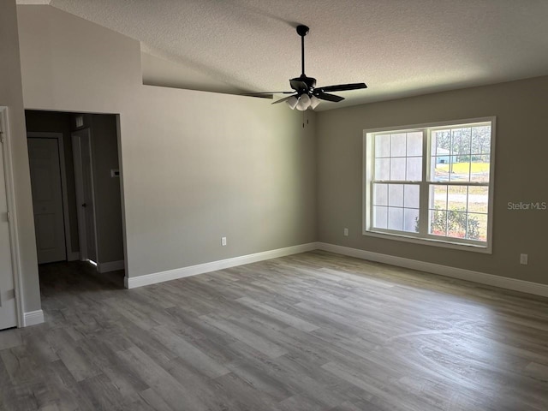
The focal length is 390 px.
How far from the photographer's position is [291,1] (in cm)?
349

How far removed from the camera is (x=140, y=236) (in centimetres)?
505

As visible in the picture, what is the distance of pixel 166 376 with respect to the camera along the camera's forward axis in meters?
2.87

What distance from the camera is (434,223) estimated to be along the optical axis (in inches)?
217

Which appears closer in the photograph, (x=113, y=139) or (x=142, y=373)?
(x=142, y=373)

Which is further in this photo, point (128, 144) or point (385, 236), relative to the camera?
point (385, 236)

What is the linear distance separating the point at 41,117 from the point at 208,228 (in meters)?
3.32

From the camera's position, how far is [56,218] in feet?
21.2

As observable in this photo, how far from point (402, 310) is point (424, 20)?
2.83 m

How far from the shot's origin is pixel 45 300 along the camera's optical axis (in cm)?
456

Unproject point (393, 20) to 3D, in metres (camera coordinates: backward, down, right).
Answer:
(-3.55, -1.69, 1.10)

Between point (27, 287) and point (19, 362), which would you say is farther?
point (27, 287)

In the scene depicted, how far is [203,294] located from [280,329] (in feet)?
4.51

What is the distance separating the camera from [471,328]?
11.8 feet

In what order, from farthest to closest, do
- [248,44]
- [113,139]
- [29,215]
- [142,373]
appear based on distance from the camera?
[113,139] > [248,44] > [29,215] > [142,373]

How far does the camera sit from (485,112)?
15.8 feet

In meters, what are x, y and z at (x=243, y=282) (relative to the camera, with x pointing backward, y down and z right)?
(-5.19, 1.03, -0.41)

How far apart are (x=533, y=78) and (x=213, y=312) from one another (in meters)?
4.42

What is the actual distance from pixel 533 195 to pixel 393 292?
6.44 feet

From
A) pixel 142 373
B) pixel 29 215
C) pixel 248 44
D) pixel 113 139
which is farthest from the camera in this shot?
pixel 113 139

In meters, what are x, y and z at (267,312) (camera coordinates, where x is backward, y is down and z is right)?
(-4.11, 1.13, -0.07)

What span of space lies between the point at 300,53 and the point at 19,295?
398 centimetres

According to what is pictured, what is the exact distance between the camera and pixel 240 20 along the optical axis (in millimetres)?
4023
